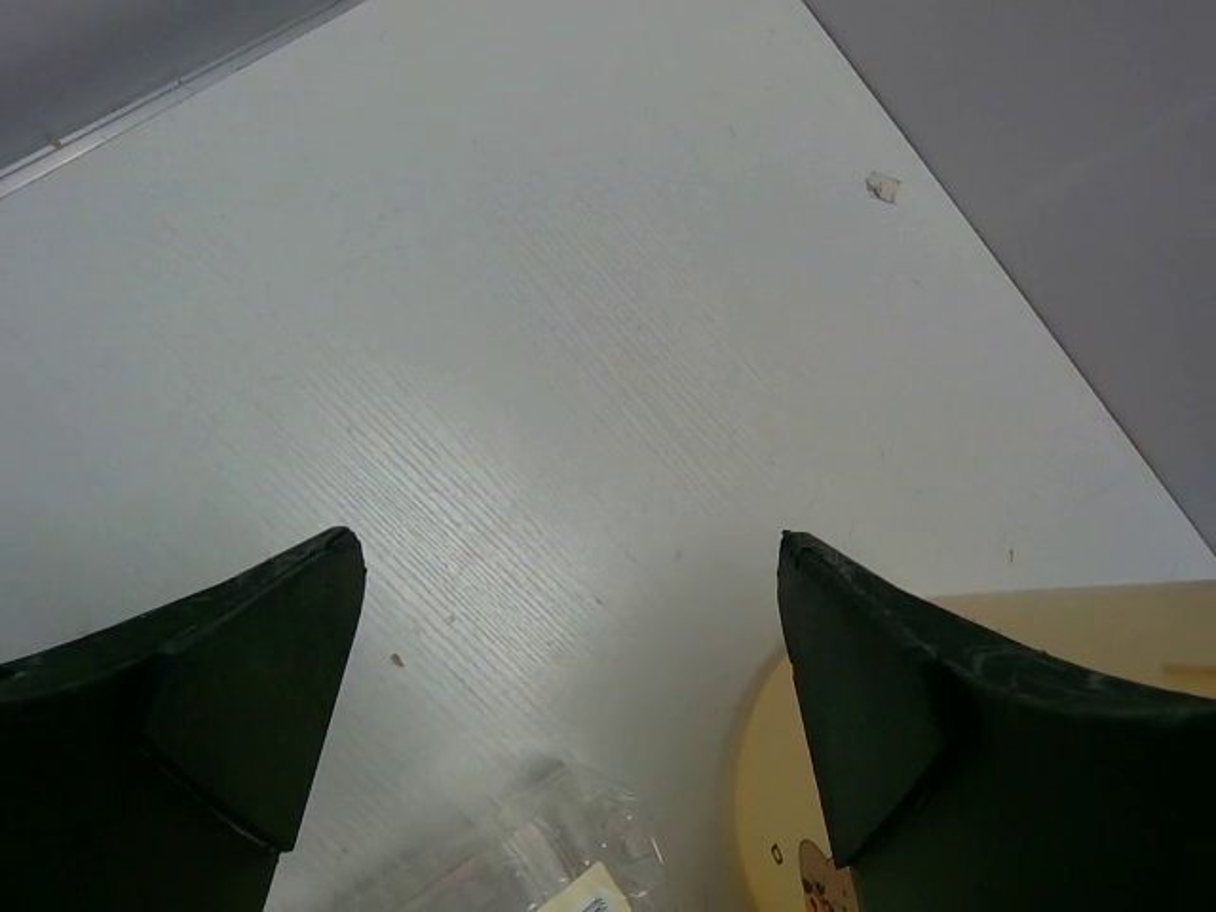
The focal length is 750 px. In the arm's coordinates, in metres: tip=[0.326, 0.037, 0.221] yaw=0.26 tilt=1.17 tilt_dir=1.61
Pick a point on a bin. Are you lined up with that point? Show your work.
Bin: pixel (1064, 637)
Spot straight below the gripper: (375, 598)
Offset right in the image ≈ 0.200 m
Offset up in the image ≈ -0.017 m
Image right, in the arm's axes = (cos(yaw), sin(yaw)) = (cos(0.26), sin(0.26)) = (0.966, 0.257)
Image up, in the arm's axes = (-sin(yaw), cos(yaw)) = (-0.257, 0.966)
Move = offset right × image right + offset up × image up = 0.200 × (0.966, 0.257) + (-0.017) × (-0.257, 0.966) = (0.198, 0.035) m
Target = tip + move = (0.326, 0.037) + (0.198, 0.035) = (0.524, 0.072) m
Distance to move = √(0.198² + 0.035²) = 0.201 m
Lined up (within 0.02 m)? 0.201 ≥ 0.02, so no
